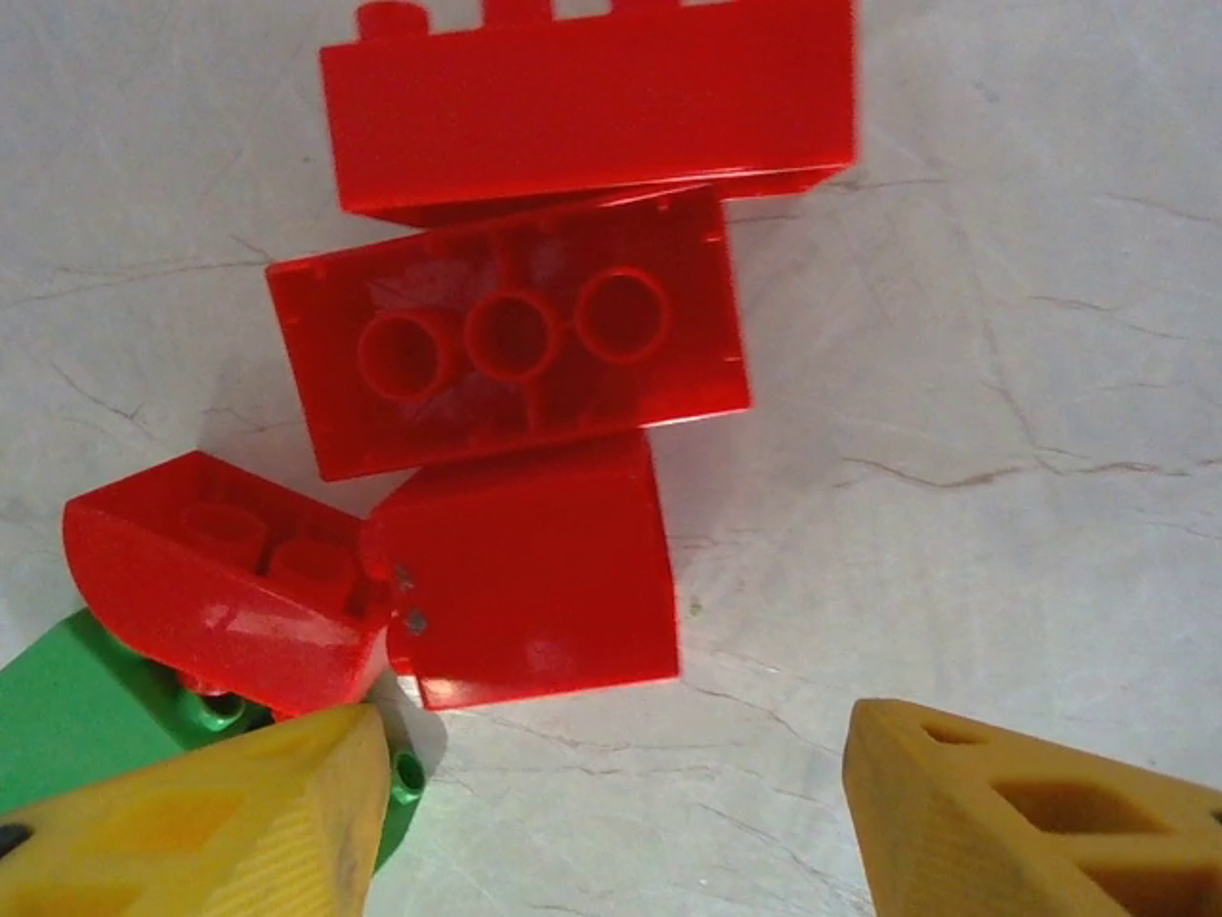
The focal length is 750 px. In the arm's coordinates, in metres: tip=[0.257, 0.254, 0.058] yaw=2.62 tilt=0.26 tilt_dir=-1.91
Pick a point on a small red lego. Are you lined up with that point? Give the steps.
Small red lego: pixel (524, 564)
Where the gripper would land: (618, 690)
Gap right in the picture ≈ -0.013 m
Gap up in the picture ≈ 0.018 m
Picture right, in the arm's axes = (cos(yaw), sin(yaw)) = (cos(2.62), sin(2.62)) = (-0.867, 0.498)
Picture up, in the arm's axes = (-sin(yaw), cos(yaw)) = (-0.498, -0.867)
Move = gap right × picture right + gap up × picture up = -0.013 × (-0.867, 0.498) + 0.018 × (-0.498, -0.867) = (0.002, -0.022) m
Goal = tip + move = (0.257, 0.254) + (0.002, -0.022) = (0.259, 0.232) m
Distance to move = √(0.002² + (-0.022)²) = 0.022 m
Lined up (within 0.02 m)? 0.022 ≥ 0.02, so no
